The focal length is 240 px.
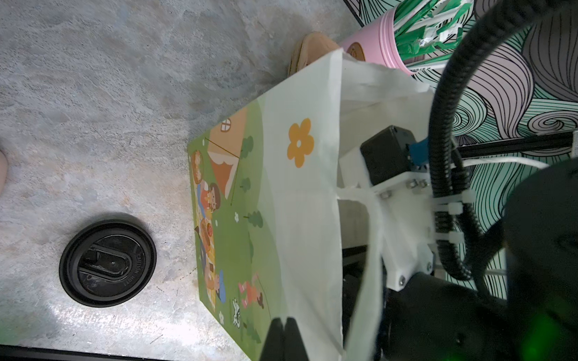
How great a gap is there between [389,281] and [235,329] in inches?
6.25

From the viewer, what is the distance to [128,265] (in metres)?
0.254

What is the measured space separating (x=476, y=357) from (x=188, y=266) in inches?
12.21

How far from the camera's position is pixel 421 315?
129 mm

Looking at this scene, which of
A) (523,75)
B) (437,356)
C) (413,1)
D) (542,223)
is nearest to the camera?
(542,223)

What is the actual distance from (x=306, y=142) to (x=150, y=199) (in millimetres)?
251

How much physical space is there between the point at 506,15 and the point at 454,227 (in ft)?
0.325

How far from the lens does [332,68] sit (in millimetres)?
123

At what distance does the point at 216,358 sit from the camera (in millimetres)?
333

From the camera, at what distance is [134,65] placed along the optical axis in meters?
0.294

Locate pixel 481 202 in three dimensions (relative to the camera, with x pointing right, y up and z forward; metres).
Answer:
(0.619, -0.068, 0.786)

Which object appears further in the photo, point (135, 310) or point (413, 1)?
point (413, 1)

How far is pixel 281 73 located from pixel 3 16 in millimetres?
338

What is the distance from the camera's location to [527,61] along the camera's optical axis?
1.916 feet

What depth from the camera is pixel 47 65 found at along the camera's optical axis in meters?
0.245

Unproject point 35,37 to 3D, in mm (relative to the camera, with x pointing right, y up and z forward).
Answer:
(-263, 139, 241)

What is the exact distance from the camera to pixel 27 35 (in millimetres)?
238

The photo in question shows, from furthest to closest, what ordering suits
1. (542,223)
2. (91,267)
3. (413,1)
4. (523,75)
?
(523,75) > (413,1) > (91,267) > (542,223)

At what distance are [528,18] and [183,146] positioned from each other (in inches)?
12.97

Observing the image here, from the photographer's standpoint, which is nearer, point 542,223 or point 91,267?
point 542,223

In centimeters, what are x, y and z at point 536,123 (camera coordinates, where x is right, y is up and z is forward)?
(70.1, 14.9, 71.0)

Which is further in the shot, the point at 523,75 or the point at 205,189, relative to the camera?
the point at 523,75

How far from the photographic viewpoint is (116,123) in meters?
0.279
